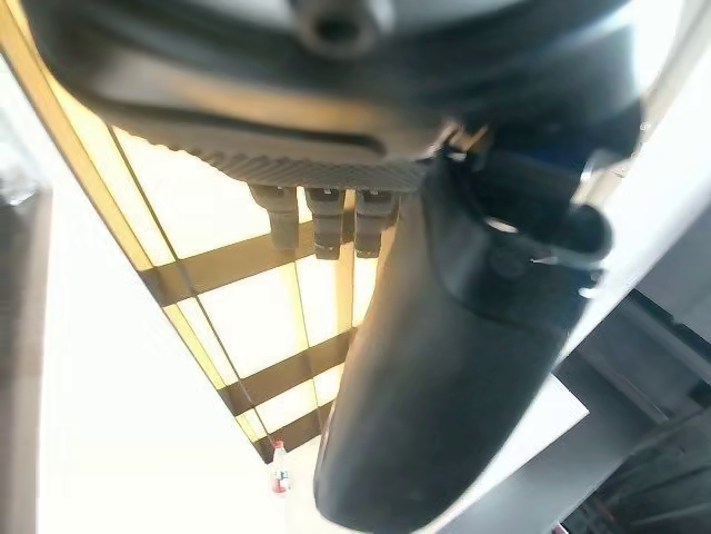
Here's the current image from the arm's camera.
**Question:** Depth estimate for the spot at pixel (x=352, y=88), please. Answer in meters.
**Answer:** 0.046 meters

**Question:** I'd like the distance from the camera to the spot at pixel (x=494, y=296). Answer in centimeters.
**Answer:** 4.6 centimeters

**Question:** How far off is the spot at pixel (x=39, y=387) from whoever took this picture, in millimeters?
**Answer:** 231 millimeters

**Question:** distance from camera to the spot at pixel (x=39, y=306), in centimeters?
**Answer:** 27.0 centimeters

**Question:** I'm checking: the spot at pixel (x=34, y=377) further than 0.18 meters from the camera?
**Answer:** yes

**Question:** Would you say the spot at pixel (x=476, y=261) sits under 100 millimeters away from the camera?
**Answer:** yes

